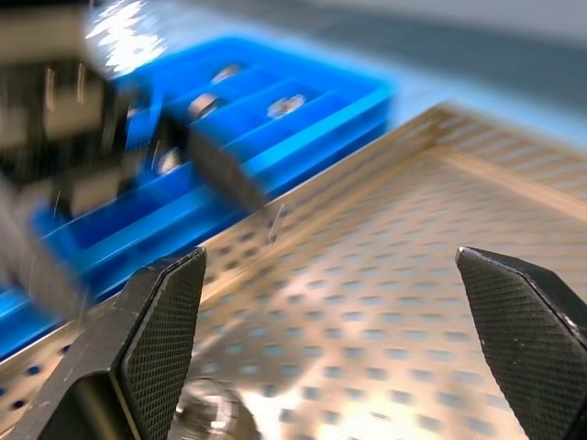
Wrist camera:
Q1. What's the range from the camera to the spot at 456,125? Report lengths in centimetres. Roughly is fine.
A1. Roughly 29 cm.

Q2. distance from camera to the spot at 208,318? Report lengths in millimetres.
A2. About 205 mm from the camera.

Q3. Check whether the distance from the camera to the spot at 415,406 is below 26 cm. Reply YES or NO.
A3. YES.

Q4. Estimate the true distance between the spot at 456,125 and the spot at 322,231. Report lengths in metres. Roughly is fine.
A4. roughly 0.15 m

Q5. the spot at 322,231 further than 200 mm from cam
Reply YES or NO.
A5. YES.

